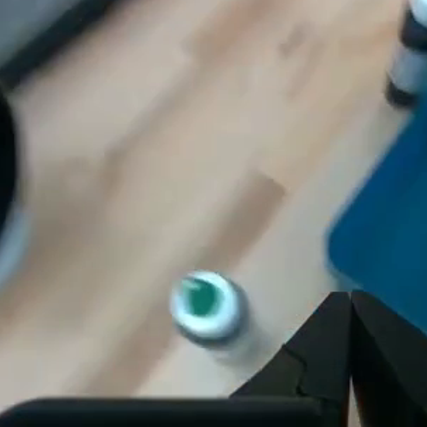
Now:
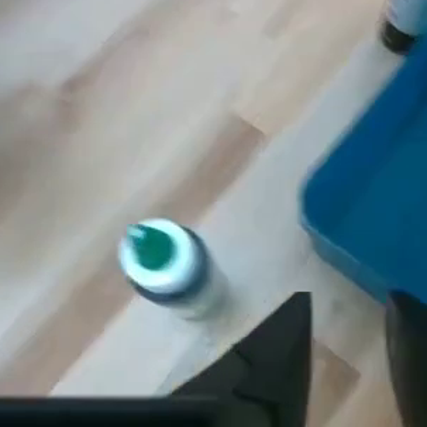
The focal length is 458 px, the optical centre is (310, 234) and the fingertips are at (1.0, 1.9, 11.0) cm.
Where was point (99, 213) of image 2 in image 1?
[141, 271]
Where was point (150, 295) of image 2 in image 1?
[197, 340]
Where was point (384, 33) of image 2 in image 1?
[388, 92]
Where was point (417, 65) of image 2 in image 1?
[422, 122]
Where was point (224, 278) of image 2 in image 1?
[259, 324]
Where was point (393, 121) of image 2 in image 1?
[404, 172]
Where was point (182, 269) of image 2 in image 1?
[225, 315]
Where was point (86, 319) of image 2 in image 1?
[133, 368]
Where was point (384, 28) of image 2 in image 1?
[388, 88]
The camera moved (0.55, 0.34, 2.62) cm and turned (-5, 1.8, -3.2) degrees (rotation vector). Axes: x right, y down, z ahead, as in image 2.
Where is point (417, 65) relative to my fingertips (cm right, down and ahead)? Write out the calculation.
Same point in image 1: (422, 122)
Lens distortion: small
With the camera's turn undone = (422, 122) rotated by (5, -1.8, 3.2) degrees = (417, 86)
Disparity in y = 86 - 65 = 21 px
Pixels from centre = 86 - 234 = -148 px
Depth = (focal length · move down - pixels from centre · move ahead) / disparity = (458 · 0.34 - (-148) · 2.62) / 21 = (155.72 - (-387.76)) / 21 = 543.48 / 21 = 25.9 cm
Right of the camera = (x - centre x) · depth / focal length = (417 - 310) · 25.9 / 458 = 6.1 cm
Down from the camera = (y - centre y) · depth / focal length = (65 - 234) · 25.9 / 458 = -9.6 cm
Offset = (right, down, depth) - fingertips = (6.1, -9.6, 25.9) - (1.0, 1.9, 11.0) = (5.1, -11.5, 14.9) cm
Between the fingers? no
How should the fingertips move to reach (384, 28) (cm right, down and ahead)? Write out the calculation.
Same point in image 1: (388, 88)
Lens distortion: small
With the camera's turn undone = (388, 88) rotated by (5, -1.8, 3.2) degrees = (385, 48)
Disparity in y = 48 - 28 = 20 px
Pixels from centre = 48 - 234 = -186 px
Depth = (focal length · move down - pixels from centre · move ahead) / disparity = (458 · 0.34 - (-186) · 2.62) / 20 = (155.72 - (-487.32)) / 20 = 643.04 / 20 = 32.2 cm
Right of the camera = (x - centre x) · depth / focal length = (384 - 310) · 32.2 / 458 = 5.2 cm
Down from the camera = (y - centre y) · depth / focal length = (28 - 234) · 32.2 / 458 = -14.5 cm
Offset = (right, down, depth) - fingertips = (5.2, -14.5, 32.2) - (1.0, 1.9, 11.0) = (4.2, -16.4, 21.2) cm
Between the fingers? no
